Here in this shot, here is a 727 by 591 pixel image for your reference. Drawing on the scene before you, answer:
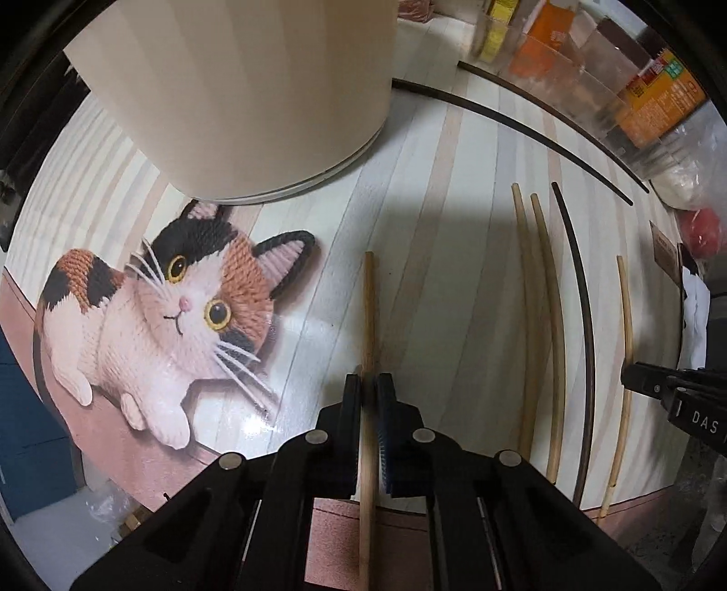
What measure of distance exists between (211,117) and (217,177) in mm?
37

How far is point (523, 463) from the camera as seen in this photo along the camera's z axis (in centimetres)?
6.0

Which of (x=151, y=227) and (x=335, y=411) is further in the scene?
(x=151, y=227)

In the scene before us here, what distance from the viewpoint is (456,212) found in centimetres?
13.7

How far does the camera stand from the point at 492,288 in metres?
0.133

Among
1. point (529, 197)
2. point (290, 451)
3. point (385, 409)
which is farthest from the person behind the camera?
point (529, 197)

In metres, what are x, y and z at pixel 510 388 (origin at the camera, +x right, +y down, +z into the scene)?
(0.075, 0.041, 0.127)

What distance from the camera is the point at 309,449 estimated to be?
0.225 ft

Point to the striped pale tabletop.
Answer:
(454, 237)

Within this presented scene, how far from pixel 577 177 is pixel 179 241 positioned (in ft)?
0.903

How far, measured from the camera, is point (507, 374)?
12.8cm

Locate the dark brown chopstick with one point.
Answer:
(584, 291)

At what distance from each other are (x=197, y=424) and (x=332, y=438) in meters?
0.088

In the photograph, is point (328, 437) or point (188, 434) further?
point (188, 434)

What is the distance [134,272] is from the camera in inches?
4.77

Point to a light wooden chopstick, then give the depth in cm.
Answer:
[369,314], 12.7 cm

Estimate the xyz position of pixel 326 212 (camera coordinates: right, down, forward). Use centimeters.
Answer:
(-2.0, -4.8, 13.3)

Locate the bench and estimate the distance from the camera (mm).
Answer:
(436, 255), 133 mm

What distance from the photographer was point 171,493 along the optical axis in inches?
4.16

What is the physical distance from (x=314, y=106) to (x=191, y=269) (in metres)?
0.099

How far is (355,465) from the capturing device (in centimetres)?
6.8
